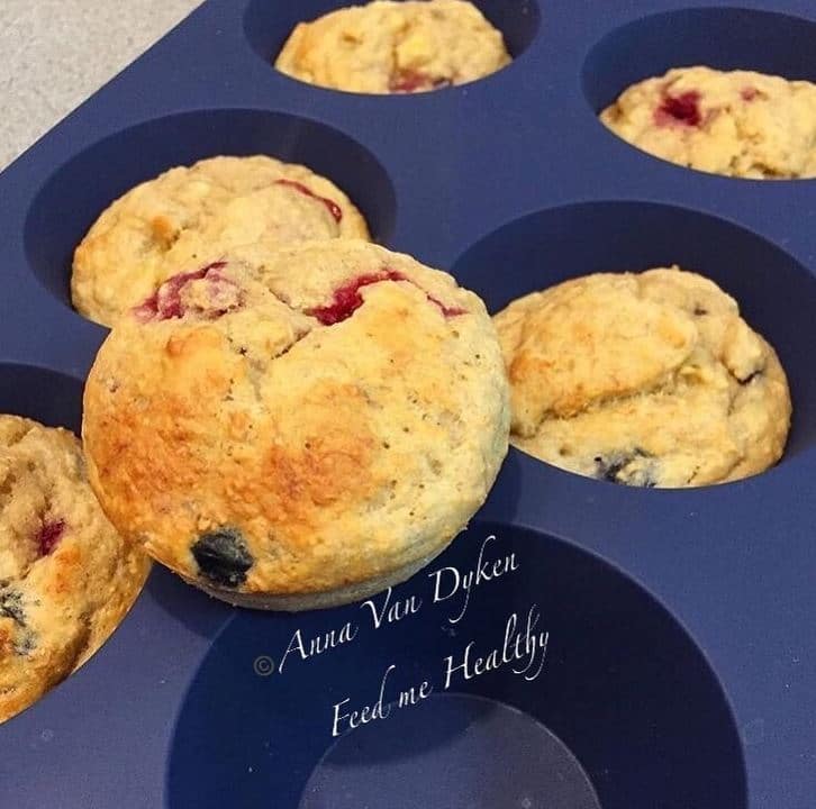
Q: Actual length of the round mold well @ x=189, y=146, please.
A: 6.3 cm
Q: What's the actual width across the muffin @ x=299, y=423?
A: 5.8 cm
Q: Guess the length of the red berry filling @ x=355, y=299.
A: 2.2 cm
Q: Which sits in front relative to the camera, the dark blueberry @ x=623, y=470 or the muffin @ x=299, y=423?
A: The muffin
